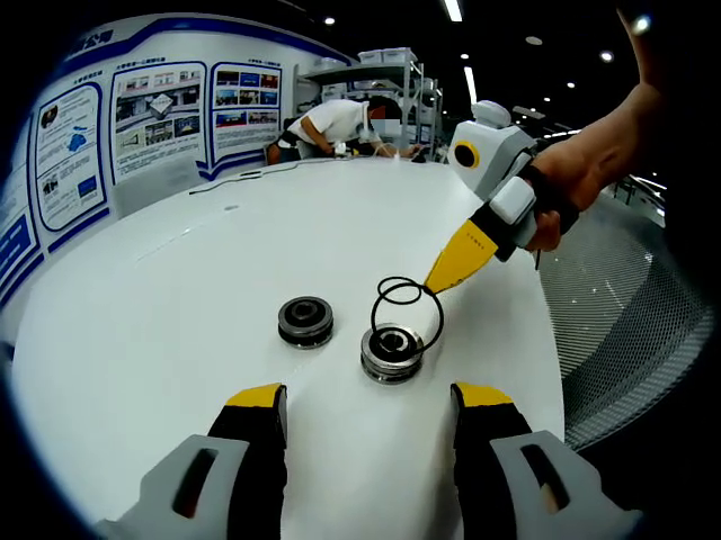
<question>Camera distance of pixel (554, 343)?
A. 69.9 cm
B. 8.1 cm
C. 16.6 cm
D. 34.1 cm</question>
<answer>C.</answer>
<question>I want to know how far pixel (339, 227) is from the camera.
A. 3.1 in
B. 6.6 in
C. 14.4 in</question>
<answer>C.</answer>
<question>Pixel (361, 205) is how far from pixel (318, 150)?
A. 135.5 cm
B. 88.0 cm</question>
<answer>A.</answer>
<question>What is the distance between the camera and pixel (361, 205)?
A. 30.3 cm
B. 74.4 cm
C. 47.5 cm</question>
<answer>C.</answer>
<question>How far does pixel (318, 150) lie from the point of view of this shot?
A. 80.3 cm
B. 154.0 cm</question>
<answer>B.</answer>
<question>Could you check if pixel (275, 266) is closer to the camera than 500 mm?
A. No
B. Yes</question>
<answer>B.</answer>
